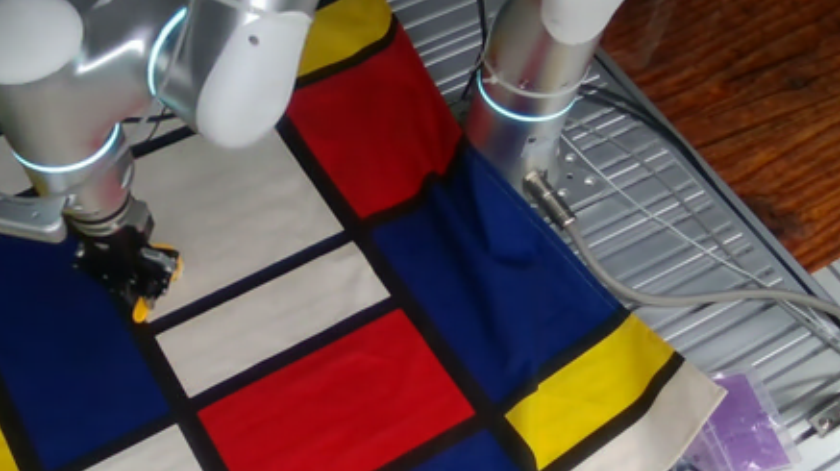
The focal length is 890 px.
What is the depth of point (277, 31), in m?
0.685
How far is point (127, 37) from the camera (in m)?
0.705
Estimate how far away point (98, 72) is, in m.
0.712
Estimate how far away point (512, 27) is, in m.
0.993
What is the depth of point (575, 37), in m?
0.964
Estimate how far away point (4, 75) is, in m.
0.675
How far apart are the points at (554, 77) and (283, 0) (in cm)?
46.2
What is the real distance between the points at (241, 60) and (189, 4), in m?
0.078
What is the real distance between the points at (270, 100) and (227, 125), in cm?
4.3
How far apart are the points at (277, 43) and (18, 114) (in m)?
0.217
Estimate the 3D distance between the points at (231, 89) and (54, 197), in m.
0.227
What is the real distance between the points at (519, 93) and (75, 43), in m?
0.567
